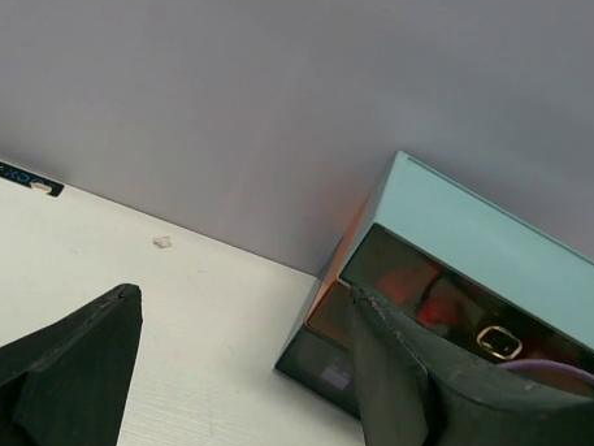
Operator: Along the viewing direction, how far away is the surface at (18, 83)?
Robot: 622 mm
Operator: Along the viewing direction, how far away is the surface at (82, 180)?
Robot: 700 mm
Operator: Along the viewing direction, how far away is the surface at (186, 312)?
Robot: 614 mm
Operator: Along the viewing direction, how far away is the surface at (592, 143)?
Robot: 692 mm
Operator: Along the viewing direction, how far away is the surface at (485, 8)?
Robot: 597 mm
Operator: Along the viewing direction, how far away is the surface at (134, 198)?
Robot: 718 mm
